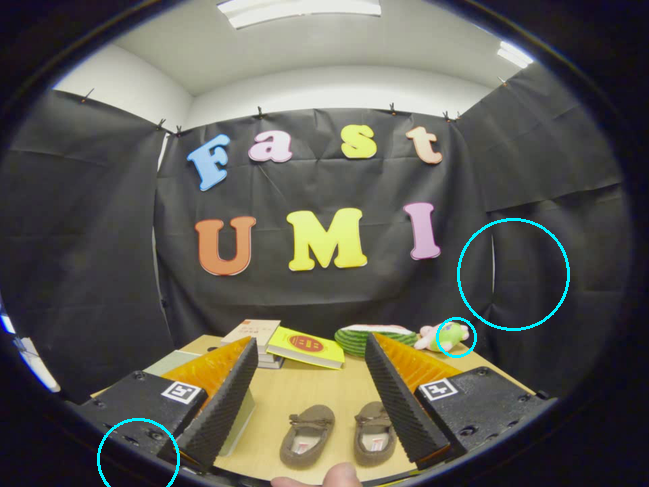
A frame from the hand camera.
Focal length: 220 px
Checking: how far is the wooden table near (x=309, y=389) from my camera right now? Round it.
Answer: 48 cm
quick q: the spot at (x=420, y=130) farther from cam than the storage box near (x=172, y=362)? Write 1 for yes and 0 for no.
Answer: 1
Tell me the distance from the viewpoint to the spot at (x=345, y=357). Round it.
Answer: 65 cm
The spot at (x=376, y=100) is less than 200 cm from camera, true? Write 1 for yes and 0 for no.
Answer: 1
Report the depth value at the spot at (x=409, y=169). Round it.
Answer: 97 cm
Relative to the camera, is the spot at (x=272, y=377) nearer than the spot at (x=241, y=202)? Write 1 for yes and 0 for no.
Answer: 1
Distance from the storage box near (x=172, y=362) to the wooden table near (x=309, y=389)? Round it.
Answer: 37 cm
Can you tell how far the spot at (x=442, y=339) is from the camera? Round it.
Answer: 61 cm
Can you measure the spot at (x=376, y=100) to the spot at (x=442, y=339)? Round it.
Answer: 148 cm
